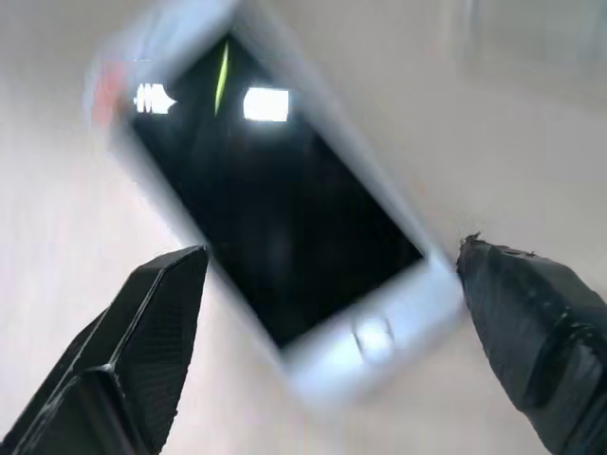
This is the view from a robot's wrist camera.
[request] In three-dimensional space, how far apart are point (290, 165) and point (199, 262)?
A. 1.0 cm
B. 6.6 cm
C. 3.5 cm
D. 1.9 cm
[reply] C
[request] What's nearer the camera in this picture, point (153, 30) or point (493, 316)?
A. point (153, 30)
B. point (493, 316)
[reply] B
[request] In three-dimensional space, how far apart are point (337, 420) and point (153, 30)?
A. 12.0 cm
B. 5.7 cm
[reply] A
